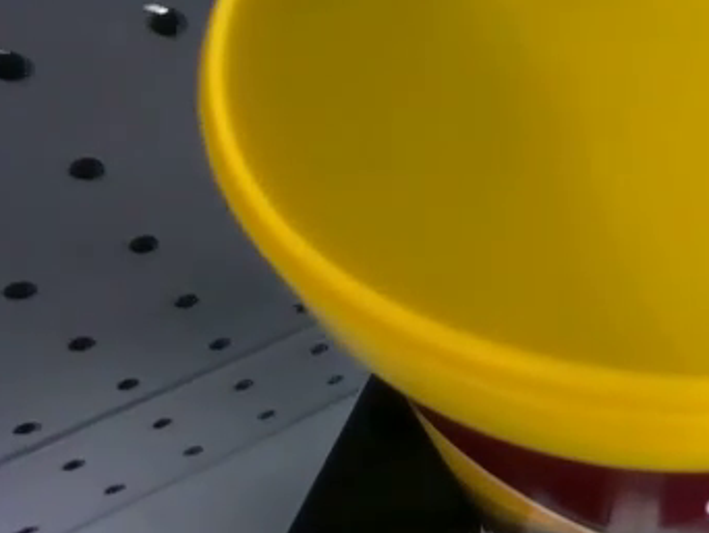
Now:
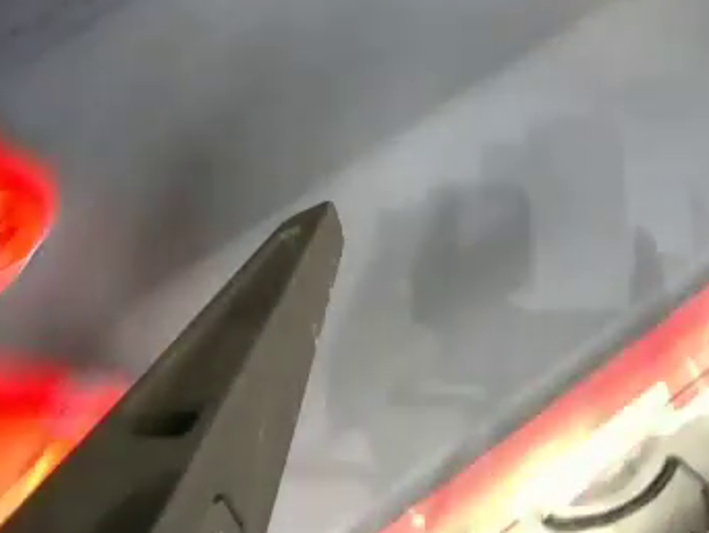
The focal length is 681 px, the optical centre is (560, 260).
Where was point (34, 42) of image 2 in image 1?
out of view
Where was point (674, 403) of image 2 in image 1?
out of view
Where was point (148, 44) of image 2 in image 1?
out of view
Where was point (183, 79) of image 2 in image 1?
out of view
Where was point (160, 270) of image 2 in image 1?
out of view
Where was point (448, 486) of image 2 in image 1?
out of view
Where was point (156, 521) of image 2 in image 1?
on the gripper
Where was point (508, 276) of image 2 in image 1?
out of view
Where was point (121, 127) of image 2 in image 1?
out of view
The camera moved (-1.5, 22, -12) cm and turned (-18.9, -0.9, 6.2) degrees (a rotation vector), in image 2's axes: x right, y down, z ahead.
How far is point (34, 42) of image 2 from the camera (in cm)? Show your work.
In image 1: out of view, so can't triangulate
Estimated depth: about 33.5 cm
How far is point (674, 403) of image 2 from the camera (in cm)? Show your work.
In image 1: out of view, so can't triangulate
Estimated depth: about 29.8 cm
